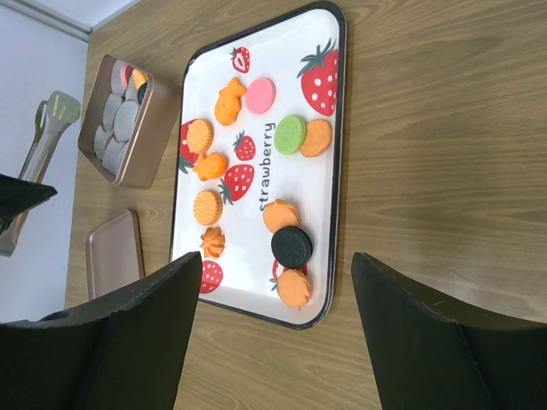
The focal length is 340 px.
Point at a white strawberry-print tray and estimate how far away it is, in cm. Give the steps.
Pixel: (297, 50)
Edges: (249, 314), (267, 22)
Span in the image = √((267 - 249)² + (314 - 22)²) = 293 px
True span ≈ 36.0 cm
Depth = focal length × true span / span in the image = 340 × 36.0 / 293 = 41.8 cm
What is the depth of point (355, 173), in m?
0.34
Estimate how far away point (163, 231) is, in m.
0.53
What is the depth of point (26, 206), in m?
0.44
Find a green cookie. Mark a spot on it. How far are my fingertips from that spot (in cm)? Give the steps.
Where the fingertips would meet: pixel (274, 245), depth ≈ 14.9 cm
Green cookie: pixel (289, 137), depth ≈ 37.6 cm
Ahead = object depth - fingertip depth = 37.6 - 14.9 = 22.7 cm
Right of the fingertips ≈ 1.5 cm
Down from the fingertips ≈ -9.6 cm
Straight-line distance = √(ahead² + right² + down²) = √(22.7² + 1.5² + (-9.6)²) = 24.7 cm
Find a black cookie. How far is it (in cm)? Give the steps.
Pixel: (291, 243)
Edges: (276, 232), (306, 262)
Span in the image = √((306 - 276)² + (262 - 232)²) = 42 px
True span ≈ 4.6 cm
Depth = focal length × true span / span in the image = 340 × 4.6 / 42 = 37.2 cm
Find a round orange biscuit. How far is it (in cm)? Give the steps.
Pixel: (208, 202)
Edges: (207, 190), (207, 225)
Span in the image = 225 - 190 = 35 px
True span ≈ 4.6 cm
Depth = focal length × true span / span in the image = 340 × 4.6 / 35 = 44.7 cm
